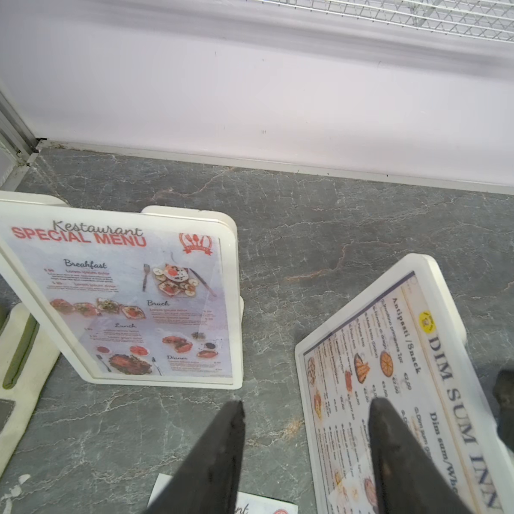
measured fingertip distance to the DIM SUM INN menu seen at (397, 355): 10 cm.
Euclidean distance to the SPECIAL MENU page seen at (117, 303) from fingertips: 20 cm.
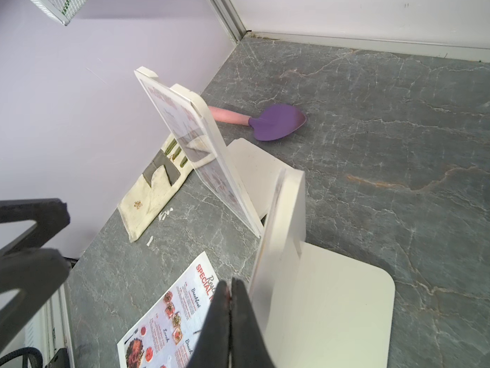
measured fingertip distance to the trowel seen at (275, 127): 33 cm.
